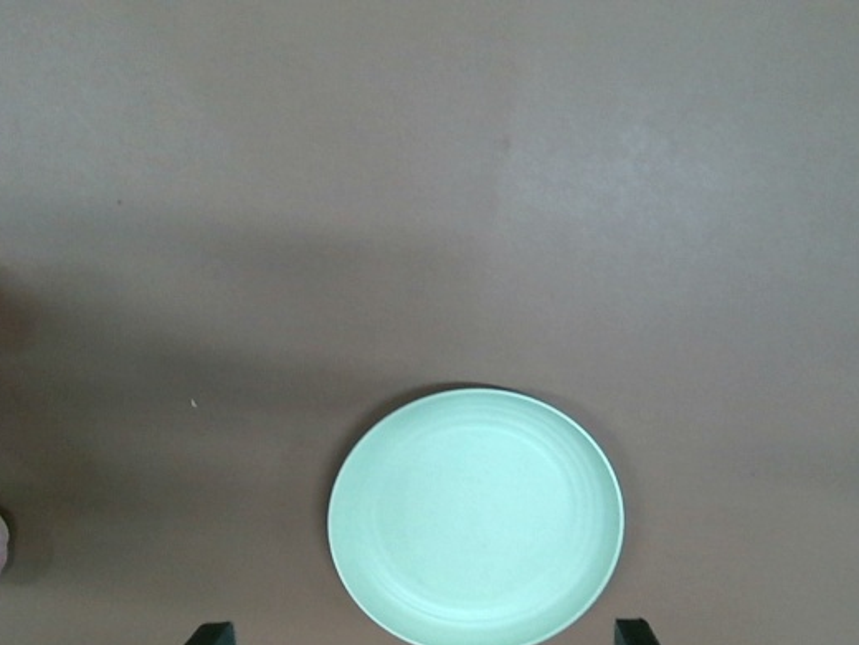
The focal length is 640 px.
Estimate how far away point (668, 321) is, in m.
0.465
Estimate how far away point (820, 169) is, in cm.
43.6
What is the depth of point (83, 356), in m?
0.470
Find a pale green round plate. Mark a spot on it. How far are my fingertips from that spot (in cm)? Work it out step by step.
Where the fingertips would meet: pixel (426, 632), depth ≈ 16.4 cm
Pale green round plate: pixel (476, 503), depth ≈ 50.0 cm
Forward = object depth - fingertip depth = 50.0 - 16.4 = 33.6 cm
Right of the fingertips ≈ 1.7 cm
Down from the fingertips ≈ 2.1 cm
Straight-line distance = √(forward² + right² + down²) = √(33.6² + 1.7² + 2.1²) = 33.7 cm
